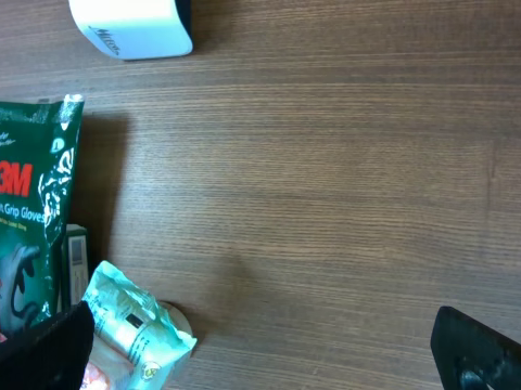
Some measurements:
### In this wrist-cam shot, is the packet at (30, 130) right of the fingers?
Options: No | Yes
No

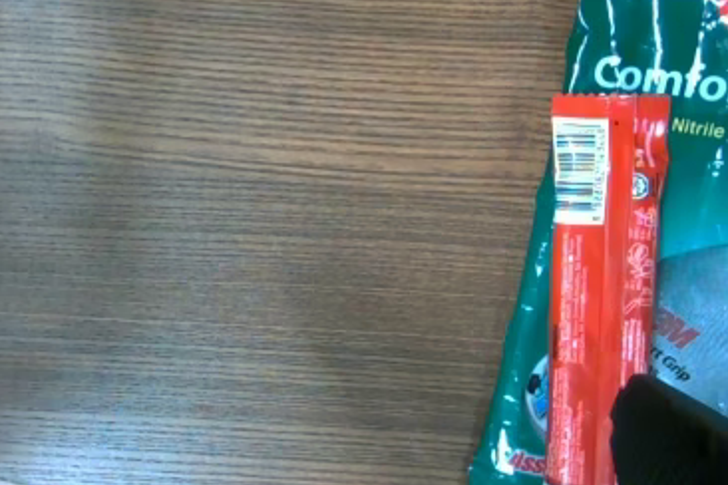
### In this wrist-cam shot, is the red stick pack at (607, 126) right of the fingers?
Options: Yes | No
Yes

